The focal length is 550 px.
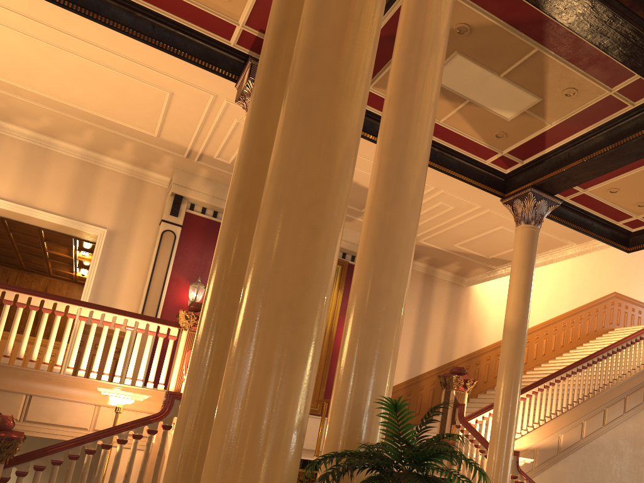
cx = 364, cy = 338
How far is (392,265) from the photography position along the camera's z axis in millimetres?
3212

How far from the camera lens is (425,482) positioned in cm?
219

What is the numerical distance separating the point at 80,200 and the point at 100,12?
4.79 metres

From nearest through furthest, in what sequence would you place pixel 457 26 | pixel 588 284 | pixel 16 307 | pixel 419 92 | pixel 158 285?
pixel 419 92, pixel 457 26, pixel 158 285, pixel 16 307, pixel 588 284

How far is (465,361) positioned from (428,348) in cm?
114

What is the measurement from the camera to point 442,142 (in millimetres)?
7802

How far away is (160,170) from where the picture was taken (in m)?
10.5

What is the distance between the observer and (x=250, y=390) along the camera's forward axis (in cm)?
195

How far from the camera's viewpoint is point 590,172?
24.4ft

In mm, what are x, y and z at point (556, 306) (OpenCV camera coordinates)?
(5427, -917, 15505)

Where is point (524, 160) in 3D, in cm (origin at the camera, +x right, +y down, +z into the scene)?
(228, -260, 796)

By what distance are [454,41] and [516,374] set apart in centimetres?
435

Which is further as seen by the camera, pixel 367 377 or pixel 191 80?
pixel 191 80

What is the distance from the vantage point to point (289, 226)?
206 cm

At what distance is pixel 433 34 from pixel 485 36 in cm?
270

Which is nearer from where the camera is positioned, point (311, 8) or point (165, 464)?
point (311, 8)

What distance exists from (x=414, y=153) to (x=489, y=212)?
280 inches

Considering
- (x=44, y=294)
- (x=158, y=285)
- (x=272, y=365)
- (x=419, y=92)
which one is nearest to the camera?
(x=272, y=365)

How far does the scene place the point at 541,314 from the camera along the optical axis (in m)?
15.2

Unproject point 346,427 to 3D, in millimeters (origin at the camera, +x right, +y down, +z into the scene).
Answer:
(-98, 491, 3039)

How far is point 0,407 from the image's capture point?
6.06m

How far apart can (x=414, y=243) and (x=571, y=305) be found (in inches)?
537
